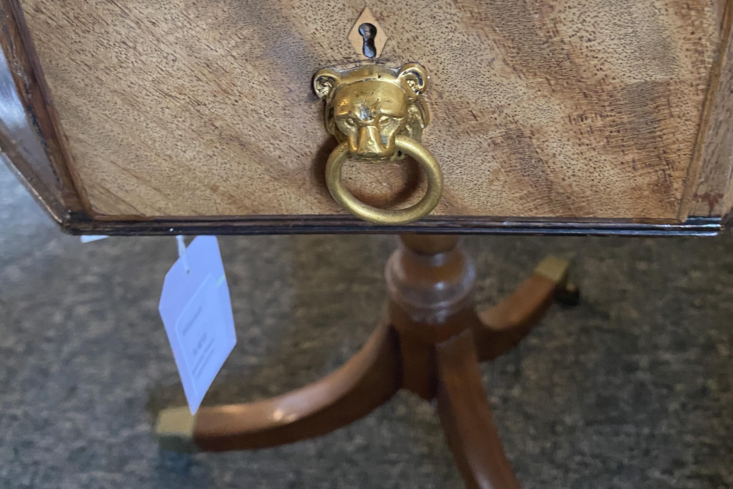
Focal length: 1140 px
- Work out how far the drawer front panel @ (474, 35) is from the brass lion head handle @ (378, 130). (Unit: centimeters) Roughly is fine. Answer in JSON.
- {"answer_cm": 5}
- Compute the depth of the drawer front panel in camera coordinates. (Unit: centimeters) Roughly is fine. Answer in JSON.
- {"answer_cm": 42}
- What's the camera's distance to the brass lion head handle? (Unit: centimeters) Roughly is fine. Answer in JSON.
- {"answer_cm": 42}
